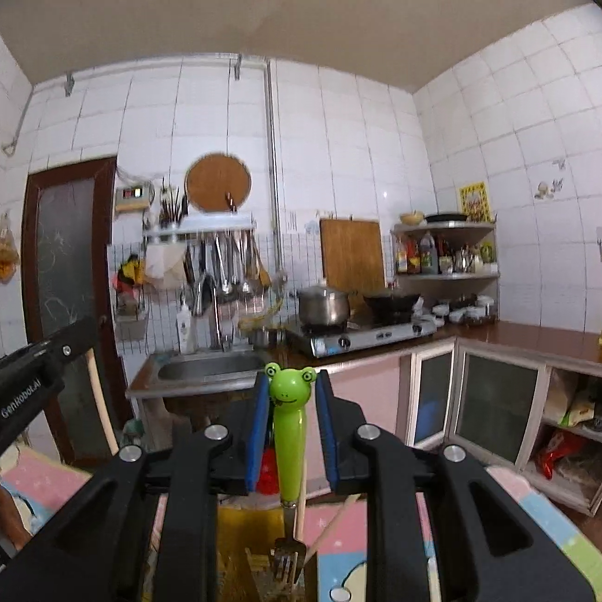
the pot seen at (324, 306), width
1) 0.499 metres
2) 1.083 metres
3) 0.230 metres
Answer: 3)
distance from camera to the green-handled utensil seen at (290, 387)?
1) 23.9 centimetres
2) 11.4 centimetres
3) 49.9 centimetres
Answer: 2)
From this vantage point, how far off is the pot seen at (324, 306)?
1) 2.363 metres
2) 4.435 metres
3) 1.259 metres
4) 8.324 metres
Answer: 3)
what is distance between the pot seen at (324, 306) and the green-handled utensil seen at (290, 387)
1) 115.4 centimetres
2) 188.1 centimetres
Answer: 1)
